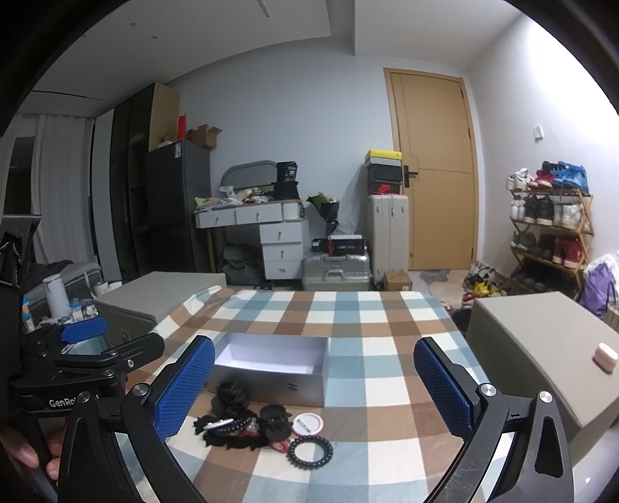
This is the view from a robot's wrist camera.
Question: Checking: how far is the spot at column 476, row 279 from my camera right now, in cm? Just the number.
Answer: 161.2

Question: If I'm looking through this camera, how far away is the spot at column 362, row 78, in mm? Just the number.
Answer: 1790

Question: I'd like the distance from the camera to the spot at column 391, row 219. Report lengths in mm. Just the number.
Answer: 1676

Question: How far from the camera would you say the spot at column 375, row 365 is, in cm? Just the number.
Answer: 37.8

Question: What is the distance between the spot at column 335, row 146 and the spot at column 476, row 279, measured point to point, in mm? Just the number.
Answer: 1722

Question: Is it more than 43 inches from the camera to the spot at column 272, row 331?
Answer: No.

